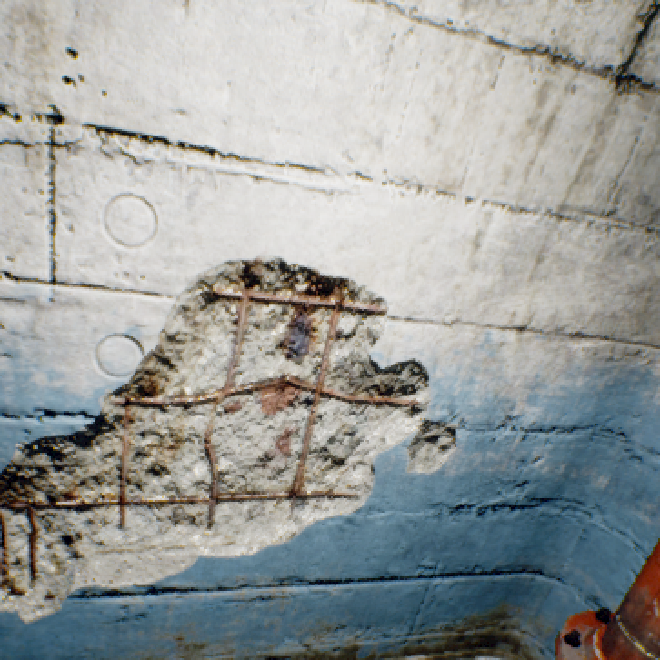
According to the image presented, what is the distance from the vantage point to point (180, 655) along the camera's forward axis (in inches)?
72.7

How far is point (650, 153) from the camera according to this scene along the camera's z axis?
1.70 metres

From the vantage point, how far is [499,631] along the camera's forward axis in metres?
2.36

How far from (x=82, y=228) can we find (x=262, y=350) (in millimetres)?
514

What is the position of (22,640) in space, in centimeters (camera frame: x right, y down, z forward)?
(-95, 96, 162)

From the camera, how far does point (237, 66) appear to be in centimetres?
129

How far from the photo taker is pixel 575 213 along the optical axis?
5.58ft

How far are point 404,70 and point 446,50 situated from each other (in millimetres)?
103

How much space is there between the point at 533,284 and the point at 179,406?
106 cm

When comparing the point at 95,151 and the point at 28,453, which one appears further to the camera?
the point at 28,453

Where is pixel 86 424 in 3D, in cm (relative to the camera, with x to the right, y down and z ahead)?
(-63, 25, 145)

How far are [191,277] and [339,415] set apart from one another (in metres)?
0.59

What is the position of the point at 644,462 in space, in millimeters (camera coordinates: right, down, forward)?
(1099, 476, 2032)

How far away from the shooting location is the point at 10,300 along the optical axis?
1.30 metres

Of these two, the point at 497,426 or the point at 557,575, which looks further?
the point at 557,575

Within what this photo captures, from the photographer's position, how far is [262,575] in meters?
1.83

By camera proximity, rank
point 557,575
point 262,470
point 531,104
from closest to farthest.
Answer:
point 531,104 < point 262,470 < point 557,575

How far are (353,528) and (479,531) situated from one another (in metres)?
0.52

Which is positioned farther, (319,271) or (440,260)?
(440,260)

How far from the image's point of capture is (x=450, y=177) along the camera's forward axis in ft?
5.06

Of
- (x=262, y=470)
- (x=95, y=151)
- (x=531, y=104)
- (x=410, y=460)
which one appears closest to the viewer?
(x=95, y=151)

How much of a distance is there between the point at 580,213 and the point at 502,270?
259 mm

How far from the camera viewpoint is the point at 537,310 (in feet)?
5.85
